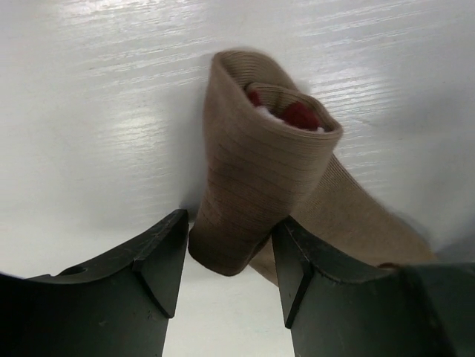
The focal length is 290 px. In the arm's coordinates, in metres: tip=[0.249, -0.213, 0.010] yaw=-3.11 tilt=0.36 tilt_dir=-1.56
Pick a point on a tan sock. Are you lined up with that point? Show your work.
Tan sock: at (272, 170)
Spot straight below the gripper: (228, 214)
Offset right in the image ≈ 0.018 m
Offset up in the image ≈ 0.038 m
Image right, in the arm's axes = (cos(yaw), sin(yaw)) = (cos(-3.11), sin(-3.11)) = (-1.000, -0.032)
Image up, in the arm's axes = (-sin(yaw), cos(yaw)) = (0.032, -1.000)
Move = offset right × image right + offset up × image up = 0.018 × (-1.000, -0.032) + 0.038 × (0.032, -1.000) = (-0.017, -0.039) m
Target = tip + move = (0.249, -0.213) + (-0.017, -0.039) = (0.232, -0.252) m
Length of the move = √((-0.017)² + (-0.039)²) = 0.043 m
Lined up (within 0.02 m)? 0.043 ≥ 0.02, so no
